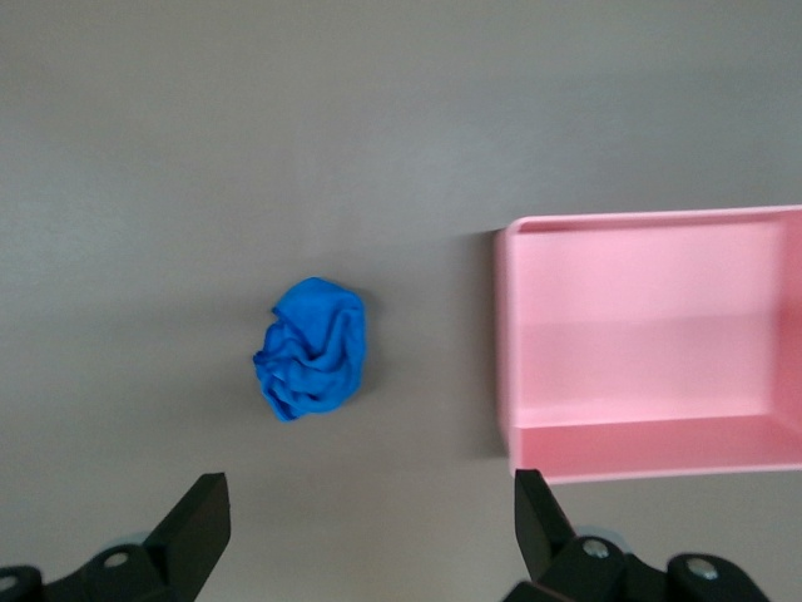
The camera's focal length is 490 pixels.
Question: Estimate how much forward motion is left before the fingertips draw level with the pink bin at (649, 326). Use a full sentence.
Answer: The pink bin lies ahead of the gripper tips, along the gripper axis, by 0.349 meters.

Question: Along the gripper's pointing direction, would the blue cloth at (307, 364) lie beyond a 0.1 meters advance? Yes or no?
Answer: Yes

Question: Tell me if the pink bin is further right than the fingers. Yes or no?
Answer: Yes

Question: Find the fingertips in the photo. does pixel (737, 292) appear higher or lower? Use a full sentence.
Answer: In the photo, pixel (737, 292) appears higher than the fingertips.

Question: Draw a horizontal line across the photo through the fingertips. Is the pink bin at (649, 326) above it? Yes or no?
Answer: Yes.

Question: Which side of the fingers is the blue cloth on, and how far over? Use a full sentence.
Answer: Lining my fingers up with the blue cloth takes a sideways move of 0.079 meters to the left.

